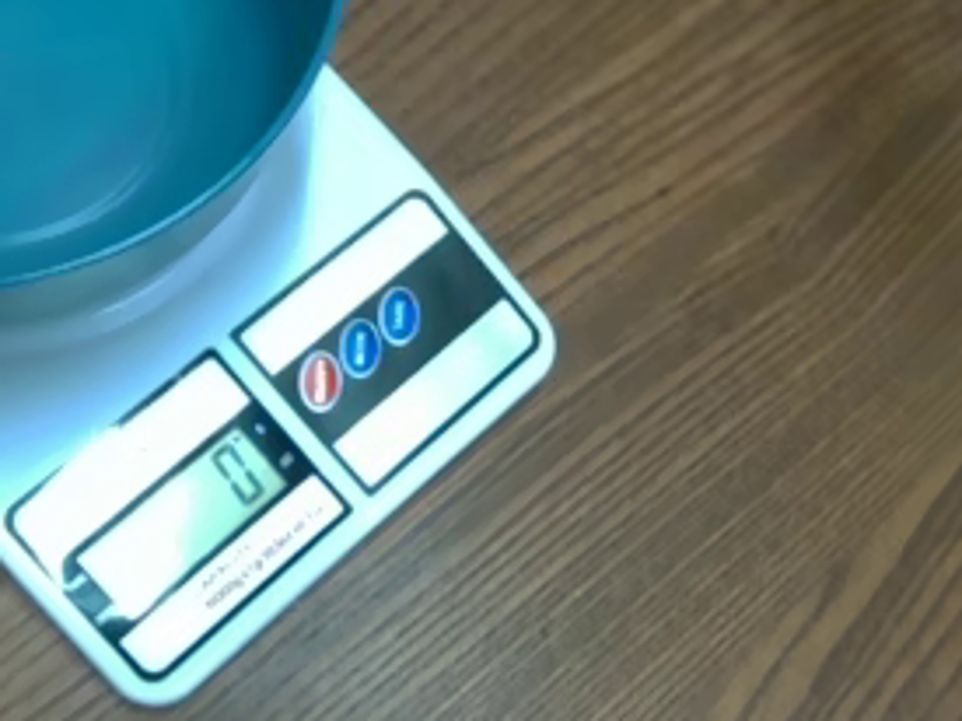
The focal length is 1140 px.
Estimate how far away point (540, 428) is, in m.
0.329
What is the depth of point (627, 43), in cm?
35.9
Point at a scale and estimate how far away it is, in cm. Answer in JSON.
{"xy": [169, 442], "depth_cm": 28.6}
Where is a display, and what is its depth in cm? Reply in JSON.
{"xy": [225, 484], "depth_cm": 28.9}
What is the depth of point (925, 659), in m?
0.340
